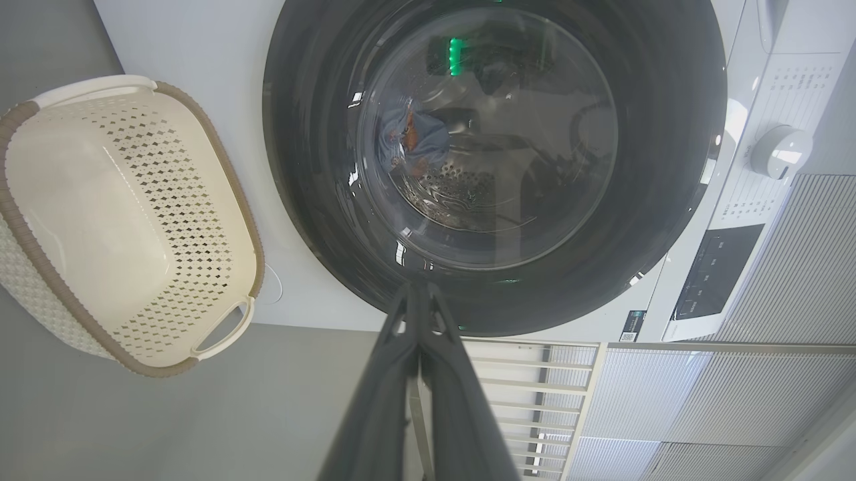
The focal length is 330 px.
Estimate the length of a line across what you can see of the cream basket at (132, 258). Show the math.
Actual span ≈ 28.8 cm
Endpoints: (132, 75), (132, 370)
Apparent span = 370 - 75 = 295 px
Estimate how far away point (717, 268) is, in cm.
40.4
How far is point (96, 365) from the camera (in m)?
0.37
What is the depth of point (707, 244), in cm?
38.3
